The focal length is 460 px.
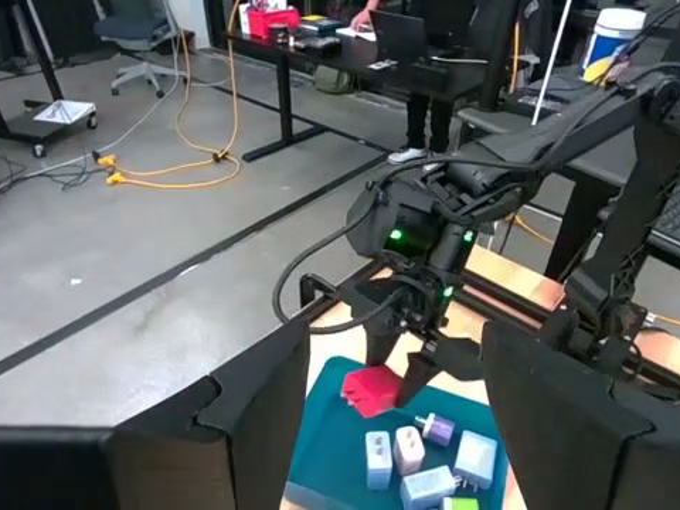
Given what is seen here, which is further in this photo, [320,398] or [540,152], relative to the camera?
[320,398]

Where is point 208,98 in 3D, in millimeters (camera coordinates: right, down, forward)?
(-1114, -1333, 3932)

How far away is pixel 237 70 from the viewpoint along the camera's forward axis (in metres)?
4.528

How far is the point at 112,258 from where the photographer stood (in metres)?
2.242

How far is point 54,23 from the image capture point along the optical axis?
4030 millimetres

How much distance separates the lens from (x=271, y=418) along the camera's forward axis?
2.98 inches

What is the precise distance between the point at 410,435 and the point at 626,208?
1.281 ft

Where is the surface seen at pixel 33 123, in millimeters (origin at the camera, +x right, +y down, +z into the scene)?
(-2064, -883, 3118)

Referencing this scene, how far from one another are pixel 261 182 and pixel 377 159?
815 millimetres

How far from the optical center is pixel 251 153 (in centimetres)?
310.4

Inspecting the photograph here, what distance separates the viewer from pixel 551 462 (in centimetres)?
7.4

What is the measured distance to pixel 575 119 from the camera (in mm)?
438

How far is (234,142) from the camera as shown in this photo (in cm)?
328.0

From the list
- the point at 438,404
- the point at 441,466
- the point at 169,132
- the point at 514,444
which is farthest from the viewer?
the point at 169,132

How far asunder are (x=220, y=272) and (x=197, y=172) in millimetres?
1029

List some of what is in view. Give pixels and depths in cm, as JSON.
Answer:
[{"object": "table ran grey concrete floor", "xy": [80, 269], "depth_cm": 217.2}]

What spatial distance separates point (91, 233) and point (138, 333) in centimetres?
84.6
